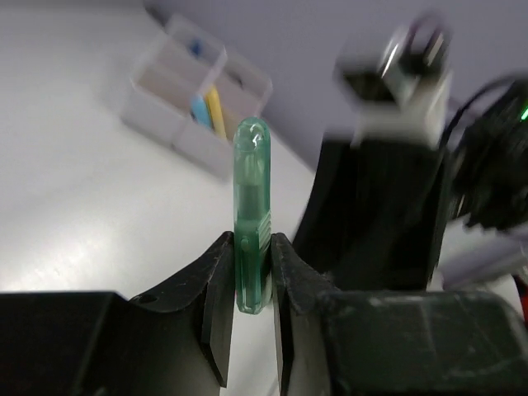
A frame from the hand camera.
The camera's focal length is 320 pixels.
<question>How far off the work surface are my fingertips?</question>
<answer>approximately 26.1 centimeters</answer>
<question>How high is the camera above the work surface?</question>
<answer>approximately 36.7 centimeters</answer>
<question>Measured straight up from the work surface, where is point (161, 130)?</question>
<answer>approximately 2.6 centimeters</answer>
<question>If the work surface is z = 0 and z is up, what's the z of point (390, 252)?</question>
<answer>approximately 27.0 centimeters</answer>
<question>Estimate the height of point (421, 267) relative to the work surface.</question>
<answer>approximately 27.4 centimeters</answer>
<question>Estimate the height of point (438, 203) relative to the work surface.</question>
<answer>approximately 30.6 centimeters</answer>
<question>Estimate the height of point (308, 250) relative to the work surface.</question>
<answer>approximately 23.1 centimeters</answer>
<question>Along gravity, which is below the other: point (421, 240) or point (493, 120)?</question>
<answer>point (421, 240)</answer>
